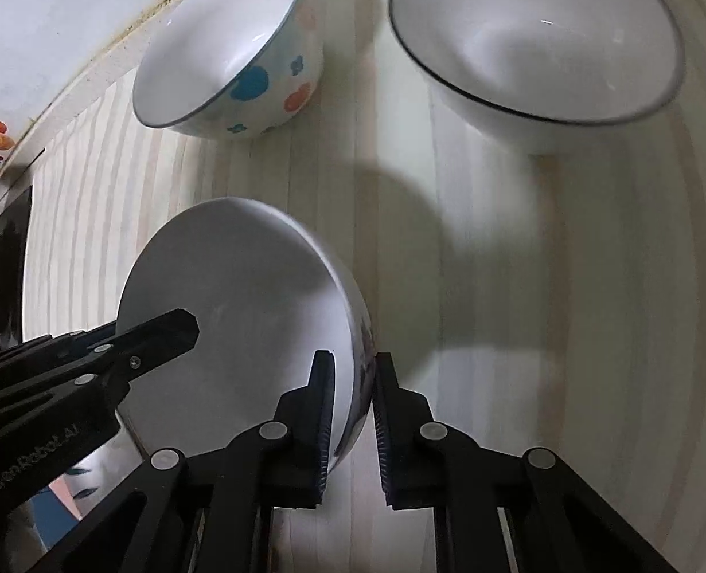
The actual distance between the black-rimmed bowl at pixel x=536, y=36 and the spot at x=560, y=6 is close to 3 cm.
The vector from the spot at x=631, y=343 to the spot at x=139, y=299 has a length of 22 cm.
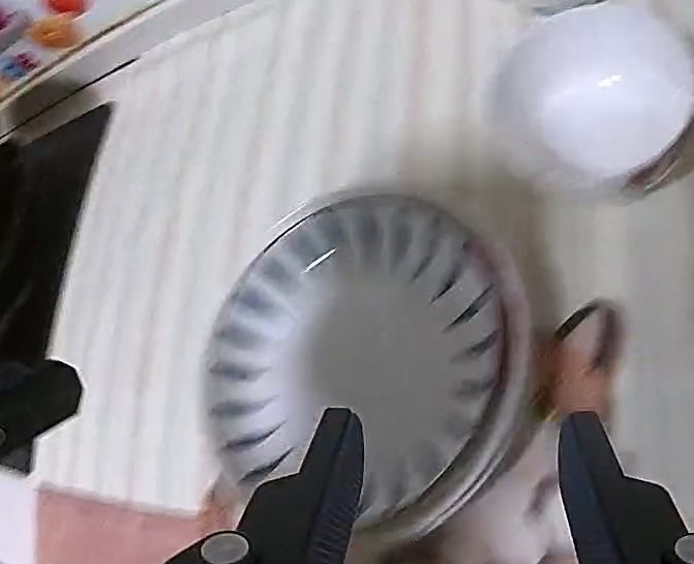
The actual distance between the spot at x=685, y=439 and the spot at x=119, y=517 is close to 39 cm.
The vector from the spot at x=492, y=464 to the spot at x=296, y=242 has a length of 18 cm.
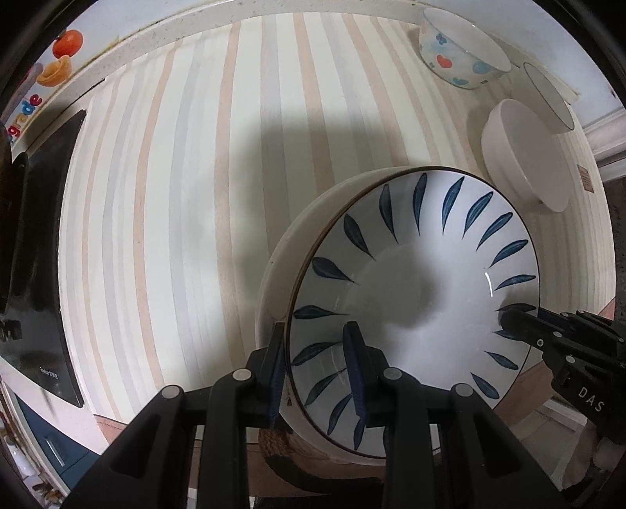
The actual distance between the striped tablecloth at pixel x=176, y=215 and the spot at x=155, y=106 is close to 16 cm.
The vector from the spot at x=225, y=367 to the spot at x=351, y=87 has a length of 31 cm.
